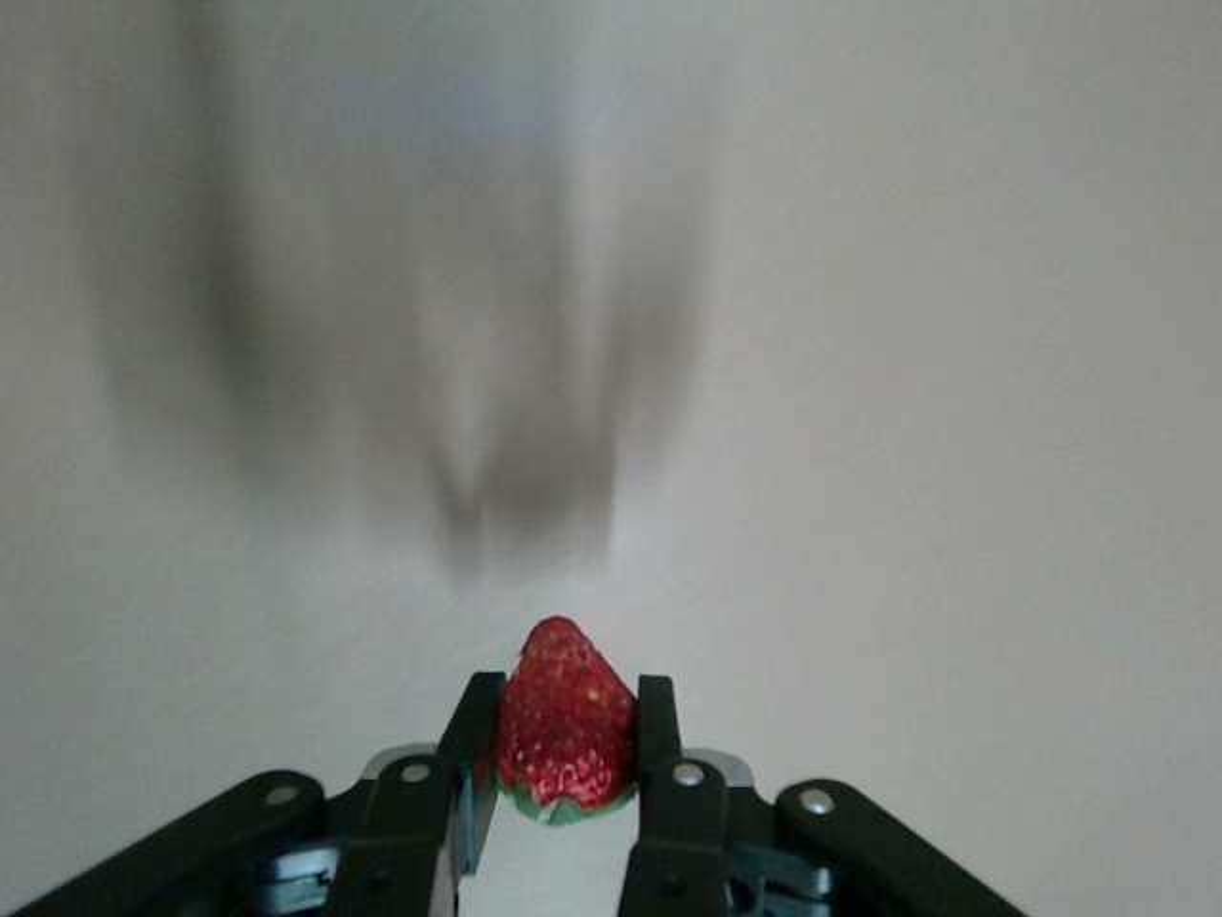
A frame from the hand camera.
How wide must the gripper open to fit around the red strawberry?
Answer:
around 2.6cm
From the image, estimate how long the red strawberry really is.
Answer:
around 4.0cm
